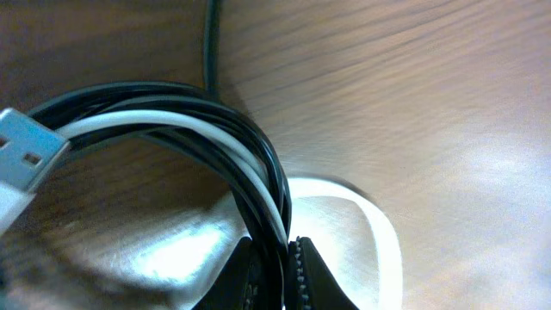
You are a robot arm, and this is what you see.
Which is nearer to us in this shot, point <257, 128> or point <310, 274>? point <310, 274>
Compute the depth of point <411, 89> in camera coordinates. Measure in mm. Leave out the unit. 119
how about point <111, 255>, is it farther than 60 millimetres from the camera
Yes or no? yes
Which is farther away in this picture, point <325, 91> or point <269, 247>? point <325, 91>
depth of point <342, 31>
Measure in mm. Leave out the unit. 104
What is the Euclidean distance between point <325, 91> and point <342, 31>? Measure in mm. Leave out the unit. 23
